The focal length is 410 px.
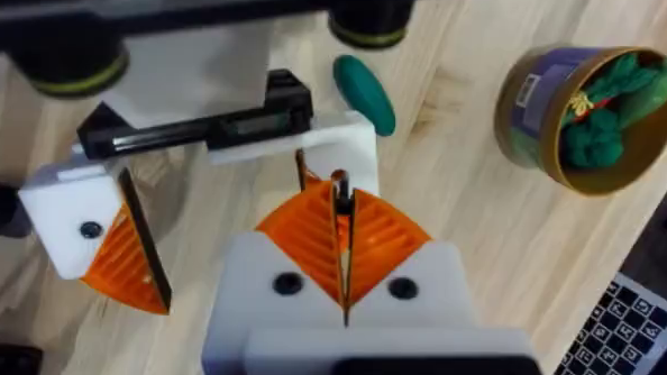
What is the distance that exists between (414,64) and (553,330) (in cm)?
47.1

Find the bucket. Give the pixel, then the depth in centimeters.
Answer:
[536, 100], 38.8 centimeters

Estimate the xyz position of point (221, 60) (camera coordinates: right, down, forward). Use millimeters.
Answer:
(-35, -40, 129)

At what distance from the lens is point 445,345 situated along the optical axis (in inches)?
3.92

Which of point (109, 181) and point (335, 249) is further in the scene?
point (109, 181)

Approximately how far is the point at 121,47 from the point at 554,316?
677 millimetres

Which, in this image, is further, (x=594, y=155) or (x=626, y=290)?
(x=626, y=290)

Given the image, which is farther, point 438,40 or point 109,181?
point 438,40

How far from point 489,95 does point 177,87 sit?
0.375m

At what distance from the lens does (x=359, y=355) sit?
0.320 ft

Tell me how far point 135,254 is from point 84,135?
0.077m

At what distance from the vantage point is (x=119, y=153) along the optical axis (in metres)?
0.181

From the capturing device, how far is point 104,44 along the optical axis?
0.073 metres

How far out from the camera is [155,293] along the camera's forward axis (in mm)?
235

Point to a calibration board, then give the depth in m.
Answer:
[631, 331], 1.372 m

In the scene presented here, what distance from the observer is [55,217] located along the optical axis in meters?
0.194

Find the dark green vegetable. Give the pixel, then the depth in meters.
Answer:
[364, 91], 0.367 meters

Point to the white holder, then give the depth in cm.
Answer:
(345, 142), 21.3 cm

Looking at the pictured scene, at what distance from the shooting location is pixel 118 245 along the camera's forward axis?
216 millimetres

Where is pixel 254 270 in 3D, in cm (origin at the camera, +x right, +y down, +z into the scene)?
(-2.8, 3.0, 14.9)

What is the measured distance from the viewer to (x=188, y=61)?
12.4 centimetres
